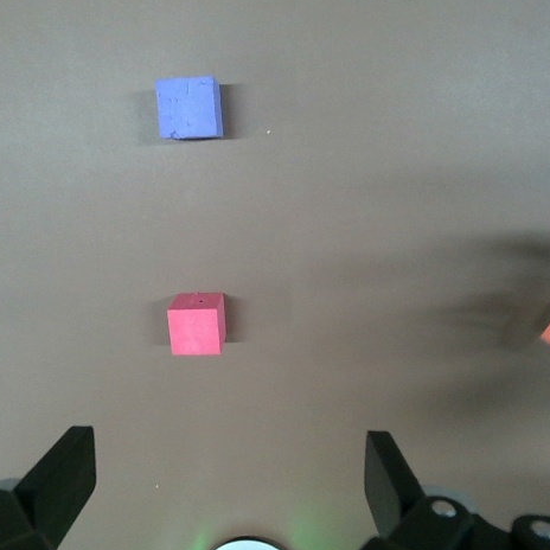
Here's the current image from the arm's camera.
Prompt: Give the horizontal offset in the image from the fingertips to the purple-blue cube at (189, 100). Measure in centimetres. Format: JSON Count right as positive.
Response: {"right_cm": -6.3}

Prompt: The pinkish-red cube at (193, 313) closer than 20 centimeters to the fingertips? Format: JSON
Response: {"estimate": false}

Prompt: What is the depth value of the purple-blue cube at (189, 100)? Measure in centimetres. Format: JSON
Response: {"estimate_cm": 47.4}

